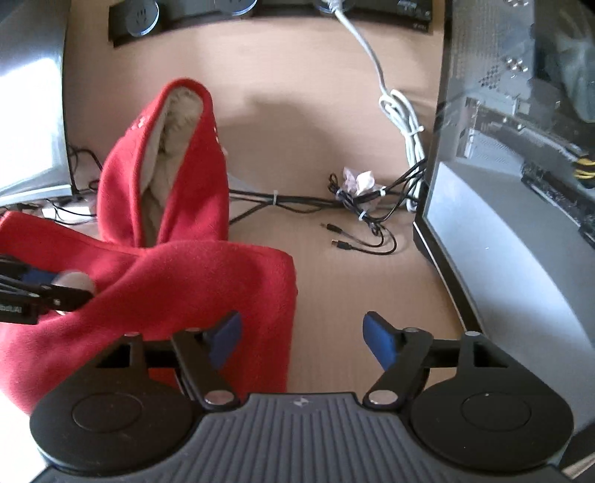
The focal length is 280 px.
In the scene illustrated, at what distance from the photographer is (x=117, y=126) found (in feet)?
1.152

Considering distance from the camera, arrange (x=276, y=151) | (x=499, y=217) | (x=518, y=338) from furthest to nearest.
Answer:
(x=276, y=151) > (x=499, y=217) > (x=518, y=338)

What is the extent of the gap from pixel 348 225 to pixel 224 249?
23.0cm

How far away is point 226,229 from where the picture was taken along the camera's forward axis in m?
0.276

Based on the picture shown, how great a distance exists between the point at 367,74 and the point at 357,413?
38.4 cm

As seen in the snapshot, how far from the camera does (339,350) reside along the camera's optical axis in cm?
22.5

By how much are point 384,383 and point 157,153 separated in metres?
0.314

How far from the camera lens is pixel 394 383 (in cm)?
6.2

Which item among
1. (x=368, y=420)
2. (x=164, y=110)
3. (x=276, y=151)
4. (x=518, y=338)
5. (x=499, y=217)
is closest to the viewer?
(x=368, y=420)

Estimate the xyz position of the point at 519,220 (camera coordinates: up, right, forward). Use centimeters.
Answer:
(2.6, 18.6, 18.4)

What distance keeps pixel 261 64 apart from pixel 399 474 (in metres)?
0.405

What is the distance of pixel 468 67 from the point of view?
0.204m

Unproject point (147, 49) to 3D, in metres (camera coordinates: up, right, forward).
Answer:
(0.297, -0.227, 0.282)

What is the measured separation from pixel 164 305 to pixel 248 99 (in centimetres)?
30.5

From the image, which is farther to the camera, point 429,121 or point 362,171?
point 362,171

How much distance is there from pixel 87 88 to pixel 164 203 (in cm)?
31.2

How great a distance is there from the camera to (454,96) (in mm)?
245

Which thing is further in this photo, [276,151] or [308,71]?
[276,151]

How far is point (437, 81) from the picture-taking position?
12.04 inches

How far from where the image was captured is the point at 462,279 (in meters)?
0.245

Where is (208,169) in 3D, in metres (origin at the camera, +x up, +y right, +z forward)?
(0.087, -0.099, 0.280)

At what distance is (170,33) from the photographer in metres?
0.272

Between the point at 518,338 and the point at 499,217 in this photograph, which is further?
the point at 499,217
